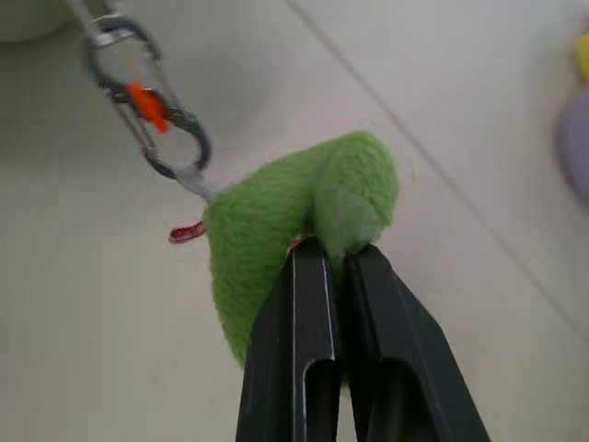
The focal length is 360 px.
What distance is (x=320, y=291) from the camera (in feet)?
0.222

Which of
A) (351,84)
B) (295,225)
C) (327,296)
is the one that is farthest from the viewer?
(351,84)

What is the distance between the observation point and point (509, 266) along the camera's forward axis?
27.7 cm

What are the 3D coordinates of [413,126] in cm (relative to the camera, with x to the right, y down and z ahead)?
(9.0, -6.8, 26.4)

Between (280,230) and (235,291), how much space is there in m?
0.019

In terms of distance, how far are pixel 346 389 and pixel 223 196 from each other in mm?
55

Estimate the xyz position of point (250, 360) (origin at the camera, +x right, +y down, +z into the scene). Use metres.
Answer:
(-0.006, 0.023, 0.059)

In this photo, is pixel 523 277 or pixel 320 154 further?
pixel 523 277

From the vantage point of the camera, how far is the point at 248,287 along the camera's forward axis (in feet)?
0.292

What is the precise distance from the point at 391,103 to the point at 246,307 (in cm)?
21.5

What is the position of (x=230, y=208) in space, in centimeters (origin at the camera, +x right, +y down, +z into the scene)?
(-1.5, -0.3, 9.3)

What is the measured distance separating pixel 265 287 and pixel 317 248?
0.017 meters

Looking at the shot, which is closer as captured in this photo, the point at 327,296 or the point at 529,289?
the point at 327,296

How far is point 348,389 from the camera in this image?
7.1cm

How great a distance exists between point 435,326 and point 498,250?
24.9 centimetres

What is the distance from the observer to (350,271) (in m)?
0.074

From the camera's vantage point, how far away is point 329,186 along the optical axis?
88 millimetres

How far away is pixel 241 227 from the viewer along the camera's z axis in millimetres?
90

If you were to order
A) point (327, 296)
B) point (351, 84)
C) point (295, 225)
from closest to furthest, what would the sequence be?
point (327, 296) → point (295, 225) → point (351, 84)

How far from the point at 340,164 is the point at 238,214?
28 millimetres

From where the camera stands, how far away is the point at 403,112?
26.2 cm

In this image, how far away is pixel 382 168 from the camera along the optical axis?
0.091 meters
